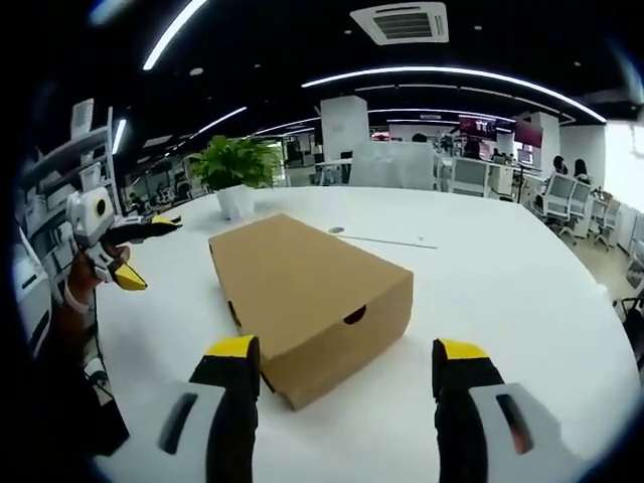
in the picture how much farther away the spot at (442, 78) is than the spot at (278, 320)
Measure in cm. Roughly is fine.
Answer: About 301 cm.
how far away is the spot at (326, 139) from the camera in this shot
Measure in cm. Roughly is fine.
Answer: About 483 cm.
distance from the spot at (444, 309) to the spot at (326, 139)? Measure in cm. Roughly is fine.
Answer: About 534 cm.
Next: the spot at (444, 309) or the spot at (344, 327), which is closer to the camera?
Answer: The spot at (344, 327).
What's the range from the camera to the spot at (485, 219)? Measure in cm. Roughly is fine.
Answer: About 55 cm.
